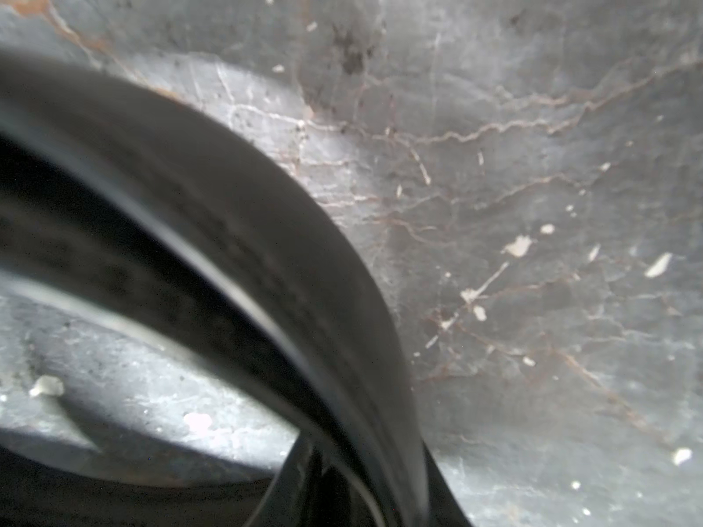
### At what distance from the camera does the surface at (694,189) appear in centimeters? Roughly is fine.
7 centimetres

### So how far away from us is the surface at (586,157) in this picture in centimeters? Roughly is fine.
7 centimetres

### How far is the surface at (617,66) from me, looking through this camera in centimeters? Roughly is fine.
6 centimetres

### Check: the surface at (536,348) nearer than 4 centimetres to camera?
No

